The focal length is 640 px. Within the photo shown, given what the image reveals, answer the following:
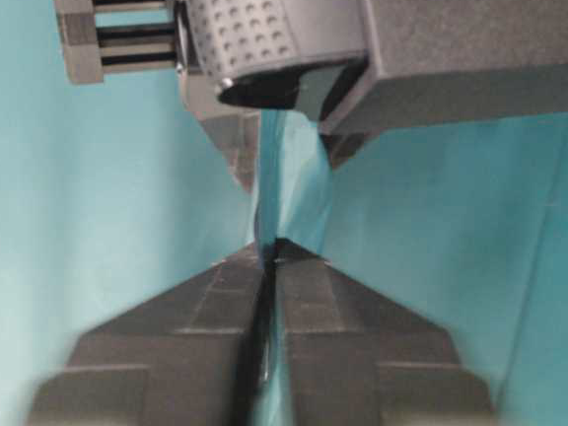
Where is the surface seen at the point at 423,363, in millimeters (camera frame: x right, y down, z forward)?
(18, 19, 81)

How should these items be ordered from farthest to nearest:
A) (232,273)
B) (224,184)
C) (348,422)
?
(224,184)
(232,273)
(348,422)

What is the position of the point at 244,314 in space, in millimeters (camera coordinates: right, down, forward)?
(-7, 17, 105)

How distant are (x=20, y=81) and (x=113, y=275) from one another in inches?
3.93

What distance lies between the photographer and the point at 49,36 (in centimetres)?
27.2

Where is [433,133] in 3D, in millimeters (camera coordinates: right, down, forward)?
(69, -36, 296)

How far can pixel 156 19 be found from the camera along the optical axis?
271 mm

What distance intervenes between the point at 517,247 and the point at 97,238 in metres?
0.206

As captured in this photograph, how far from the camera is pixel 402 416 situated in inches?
3.02

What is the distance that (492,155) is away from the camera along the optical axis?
0.990 feet

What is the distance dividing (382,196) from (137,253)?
4.77 inches

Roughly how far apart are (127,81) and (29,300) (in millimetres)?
122

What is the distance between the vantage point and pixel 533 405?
0.357m

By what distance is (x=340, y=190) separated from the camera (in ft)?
0.998

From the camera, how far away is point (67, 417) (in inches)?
3.05

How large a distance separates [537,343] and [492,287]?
0.149ft

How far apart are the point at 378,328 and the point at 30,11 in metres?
0.235

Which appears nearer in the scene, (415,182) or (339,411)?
(339,411)

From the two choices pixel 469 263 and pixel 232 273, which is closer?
pixel 232 273

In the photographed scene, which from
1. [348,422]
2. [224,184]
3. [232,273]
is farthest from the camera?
[224,184]

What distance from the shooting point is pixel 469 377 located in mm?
79

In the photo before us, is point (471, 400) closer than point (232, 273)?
Yes

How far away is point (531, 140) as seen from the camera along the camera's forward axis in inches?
11.81
